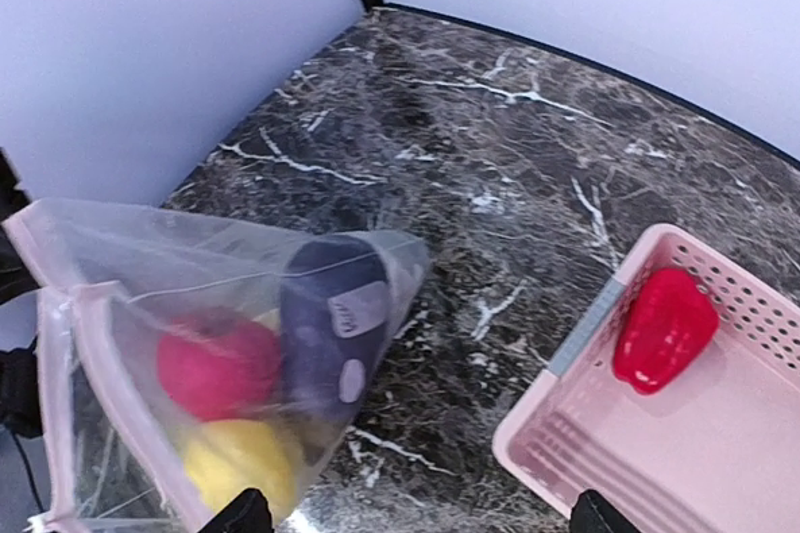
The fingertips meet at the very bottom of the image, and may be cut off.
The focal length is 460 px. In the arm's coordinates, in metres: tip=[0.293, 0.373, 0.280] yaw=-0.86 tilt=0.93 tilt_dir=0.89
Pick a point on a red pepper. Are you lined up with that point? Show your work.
Red pepper: at (672, 321)
Going straight down, the gripper lands at: (501, 502)
Error right in the picture ~ 0.135 m
Error up in the picture ~ 0.112 m
Picture right, in the arm's axes = (cos(yaw), sin(yaw)) = (cos(-0.86), sin(-0.86)) = (0.652, -0.758)
Picture up, in the arm's axes = (-sin(yaw), cos(yaw)) = (0.758, 0.652)
Move = error right * picture right + error up * picture up = 0.135 * (0.652, -0.758) + 0.112 * (0.758, 0.652) = (0.173, -0.029) m
Target = tip + move = (0.293, 0.373) + (0.173, -0.029) = (0.466, 0.344) m
Length of the move = sqrt(0.173**2 + (-0.029)**2) = 0.175 m
Lined up (within 0.02 m)? 0.175 >= 0.02, so no
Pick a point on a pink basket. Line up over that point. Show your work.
Pink basket: at (735, 464)
Going straight down, the gripper lands at: (501, 502)
Error right in the picture ~ 0.193 m
Error up in the picture ~ 0.005 m
Picture right, in the arm's axes = (cos(yaw), sin(yaw)) = (cos(-0.86), sin(-0.86)) = (0.652, -0.758)
Picture up, in the arm's axes = (-sin(yaw), cos(yaw)) = (0.758, 0.652)
Move = error right * picture right + error up * picture up = 0.193 * (0.652, -0.758) + 0.005 * (0.758, 0.652) = (0.130, -0.143) m
Target = tip + move = (0.293, 0.373) + (0.130, -0.143) = (0.423, 0.230) m
Length of the move = sqrt(0.130**2 + (-0.143)**2) = 0.193 m
Lined up before the move (within 0.02 m)? 0.193 >= 0.02, so no
